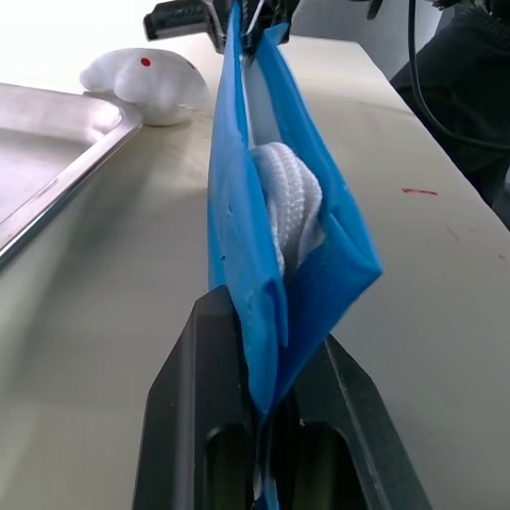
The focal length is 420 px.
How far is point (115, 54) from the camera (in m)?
0.267
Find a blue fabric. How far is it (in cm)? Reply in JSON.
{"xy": [286, 321], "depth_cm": 6.3}
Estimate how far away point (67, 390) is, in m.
0.120
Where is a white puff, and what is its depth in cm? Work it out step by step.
Position in the image: (156, 80)
Opposite edges: (104, 55), (197, 108)
Size in the image = sqrt((197 - 104)^2 + (108 - 55)^2) = 107 px
True size: about 6.9 cm
Depth = focal length * true size / size in the image = 420 * 6.9 / 107 = 27.1 cm
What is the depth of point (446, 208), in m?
0.227
